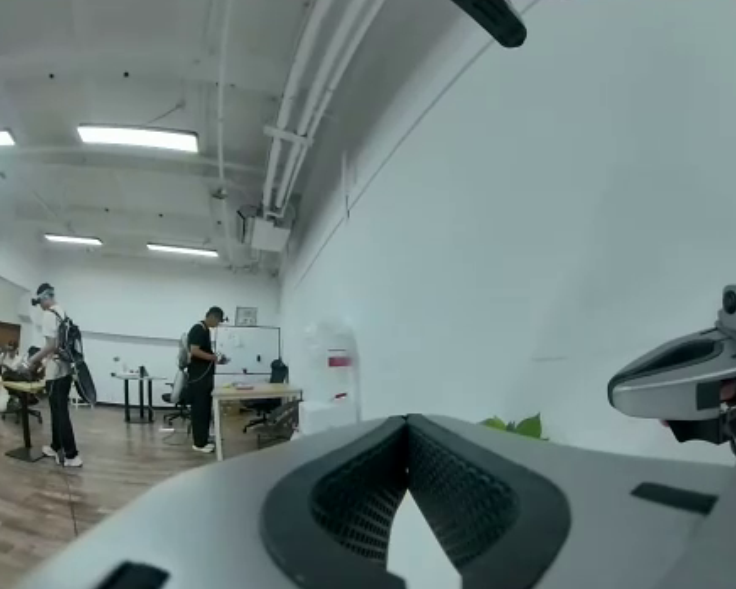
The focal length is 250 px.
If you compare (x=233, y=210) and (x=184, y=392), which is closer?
(x=184, y=392)

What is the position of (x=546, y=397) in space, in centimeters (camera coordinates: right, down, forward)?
(40.3, 24.0, 47.8)

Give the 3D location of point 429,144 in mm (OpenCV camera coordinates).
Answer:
(260, -668, 1009)

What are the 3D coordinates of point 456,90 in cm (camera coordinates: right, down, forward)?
(34.7, -85.4, 84.9)

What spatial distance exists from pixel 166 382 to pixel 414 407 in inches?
198.39

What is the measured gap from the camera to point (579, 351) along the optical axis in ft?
1.39

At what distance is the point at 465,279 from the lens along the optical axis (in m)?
0.77

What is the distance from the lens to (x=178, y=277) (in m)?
4.44

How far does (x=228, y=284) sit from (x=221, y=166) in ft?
10.08

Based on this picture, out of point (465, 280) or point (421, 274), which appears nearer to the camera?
point (465, 280)

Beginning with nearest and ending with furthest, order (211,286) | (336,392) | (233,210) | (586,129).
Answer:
(586,129)
(336,392)
(233,210)
(211,286)

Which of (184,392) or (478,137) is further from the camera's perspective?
(184,392)

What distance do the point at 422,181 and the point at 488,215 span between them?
438 mm

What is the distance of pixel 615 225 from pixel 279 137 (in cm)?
225.0

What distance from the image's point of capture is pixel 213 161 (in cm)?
272.5

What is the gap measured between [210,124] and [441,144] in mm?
2817

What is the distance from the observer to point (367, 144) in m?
1.69

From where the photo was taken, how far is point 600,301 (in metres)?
0.40

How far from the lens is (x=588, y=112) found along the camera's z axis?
399mm

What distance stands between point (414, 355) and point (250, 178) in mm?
3368

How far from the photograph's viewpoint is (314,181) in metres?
3.05

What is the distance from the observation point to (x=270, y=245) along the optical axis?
400.8cm

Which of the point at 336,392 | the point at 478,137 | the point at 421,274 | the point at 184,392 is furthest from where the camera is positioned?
the point at 184,392
